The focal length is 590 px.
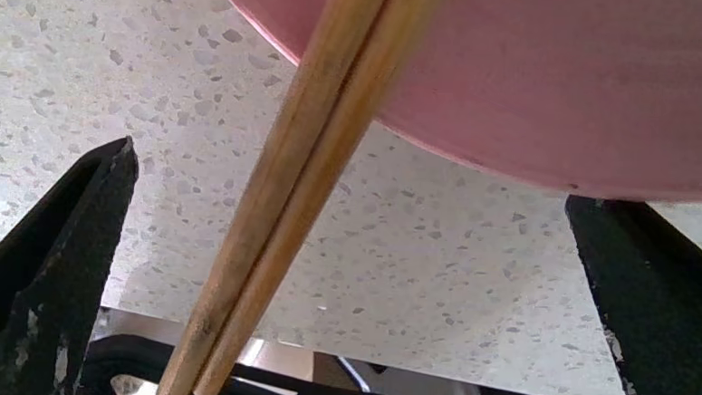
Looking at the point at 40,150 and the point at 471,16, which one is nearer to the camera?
the point at 471,16

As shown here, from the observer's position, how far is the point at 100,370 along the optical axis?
0.27 metres

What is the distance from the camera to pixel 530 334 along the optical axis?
22.7 centimetres

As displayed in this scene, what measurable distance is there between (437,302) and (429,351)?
0.109 feet

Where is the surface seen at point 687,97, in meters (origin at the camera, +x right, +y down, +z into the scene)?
(0.066, -0.020, 0.120)

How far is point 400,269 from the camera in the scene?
195 millimetres

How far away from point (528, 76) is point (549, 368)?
0.17 m

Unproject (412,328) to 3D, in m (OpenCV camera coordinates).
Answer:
(0.023, 0.048, 0.220)

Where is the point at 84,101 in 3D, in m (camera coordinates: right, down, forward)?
(-0.065, -0.024, 0.140)

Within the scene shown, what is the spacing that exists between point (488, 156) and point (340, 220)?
7.1 cm

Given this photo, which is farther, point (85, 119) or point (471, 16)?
point (85, 119)

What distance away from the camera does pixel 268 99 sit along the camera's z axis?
14.2cm

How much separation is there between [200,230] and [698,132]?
0.13 meters

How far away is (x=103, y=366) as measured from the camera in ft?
0.87

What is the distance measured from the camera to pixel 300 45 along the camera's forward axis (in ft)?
0.32

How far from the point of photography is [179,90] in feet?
0.46

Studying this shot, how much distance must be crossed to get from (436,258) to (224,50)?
0.10 metres

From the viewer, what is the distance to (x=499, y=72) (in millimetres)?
114

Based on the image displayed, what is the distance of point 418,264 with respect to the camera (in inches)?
7.57

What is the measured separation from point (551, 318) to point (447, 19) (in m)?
0.15
